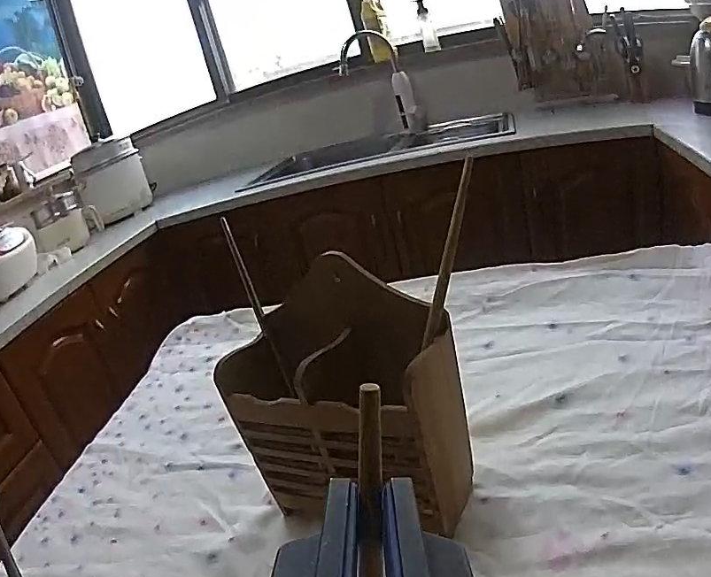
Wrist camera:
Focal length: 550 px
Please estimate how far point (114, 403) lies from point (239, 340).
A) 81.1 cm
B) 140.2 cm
A) 81.1 cm

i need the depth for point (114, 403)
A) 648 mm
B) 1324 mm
B) 1324 mm

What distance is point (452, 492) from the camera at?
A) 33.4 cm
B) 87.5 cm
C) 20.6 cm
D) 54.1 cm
A) 33.4 cm

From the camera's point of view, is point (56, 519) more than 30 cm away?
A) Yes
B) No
A) Yes

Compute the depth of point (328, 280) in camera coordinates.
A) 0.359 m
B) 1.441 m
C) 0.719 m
A) 0.359 m

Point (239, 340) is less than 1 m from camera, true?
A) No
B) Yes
B) Yes

